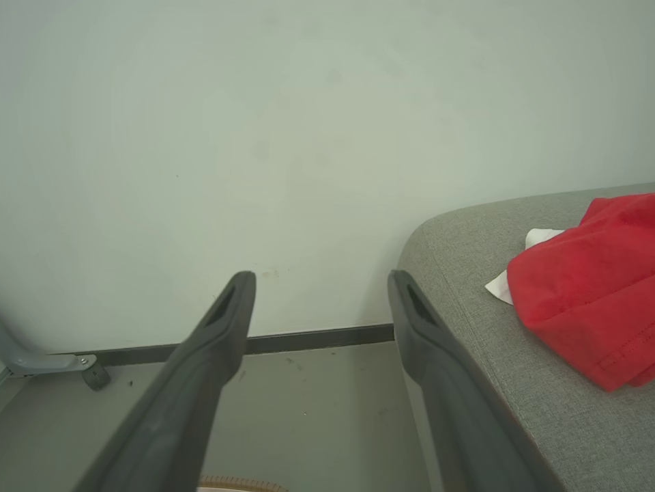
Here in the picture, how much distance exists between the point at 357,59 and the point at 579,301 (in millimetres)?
419

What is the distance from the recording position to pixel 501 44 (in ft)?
1.532

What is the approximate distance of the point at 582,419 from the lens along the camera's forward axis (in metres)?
0.199

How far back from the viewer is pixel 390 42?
1.557 ft

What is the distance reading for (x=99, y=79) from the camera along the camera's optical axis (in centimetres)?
51.4

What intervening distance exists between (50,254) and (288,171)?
520 millimetres

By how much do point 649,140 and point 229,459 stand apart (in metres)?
0.877

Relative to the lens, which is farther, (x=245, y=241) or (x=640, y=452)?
(x=245, y=241)

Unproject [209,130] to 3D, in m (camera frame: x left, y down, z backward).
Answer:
(0.185, -0.182, -0.543)

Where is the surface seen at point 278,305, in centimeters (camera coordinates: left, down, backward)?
(10.4, 12.7, -71.0)

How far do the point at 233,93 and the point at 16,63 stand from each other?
1.089 feet

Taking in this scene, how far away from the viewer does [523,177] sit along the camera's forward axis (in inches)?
21.69

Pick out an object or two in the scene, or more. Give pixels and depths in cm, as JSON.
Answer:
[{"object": "seat", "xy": [579, 424], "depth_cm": 19.7}, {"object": "clothing", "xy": [641, 288], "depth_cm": 19.9}]

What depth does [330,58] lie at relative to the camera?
1.602 ft

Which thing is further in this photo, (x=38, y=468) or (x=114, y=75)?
(x=38, y=468)

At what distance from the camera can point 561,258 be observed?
26.2 centimetres

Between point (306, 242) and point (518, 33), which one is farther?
point (306, 242)

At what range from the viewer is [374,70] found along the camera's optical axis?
49.3cm
